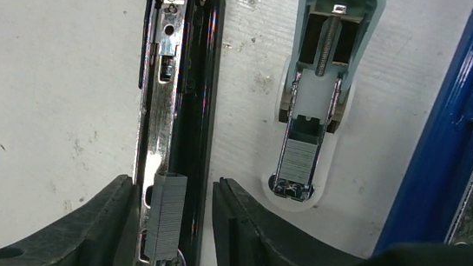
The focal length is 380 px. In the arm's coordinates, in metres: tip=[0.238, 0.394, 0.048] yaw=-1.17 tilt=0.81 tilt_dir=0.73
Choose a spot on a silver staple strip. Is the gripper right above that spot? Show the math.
Silver staple strip: pixel (170, 185)
Spot straight below the gripper: (182, 177)
Offset right in the image ~ -0.003 m
Offset up in the image ~ -0.003 m
Image right, in the arm's axes = (cos(yaw), sin(yaw)) = (cos(-1.17), sin(-1.17)) = (0.390, -0.921)
Image up, in the arm's axes = (-sin(yaw), cos(yaw)) = (0.921, 0.390)
Move = offset right * image right + offset up * image up = -0.003 * (0.390, -0.921) + (-0.003) * (0.921, 0.390) = (-0.004, 0.002) m
New position = tip + move = (0.238, 0.394) + (-0.004, 0.002) = (0.234, 0.396) m
Length of the move = sqrt((-0.004)**2 + 0.002**2) = 0.004 m
Lined up (within 0.02 m)? 0.004 < 0.02, so yes
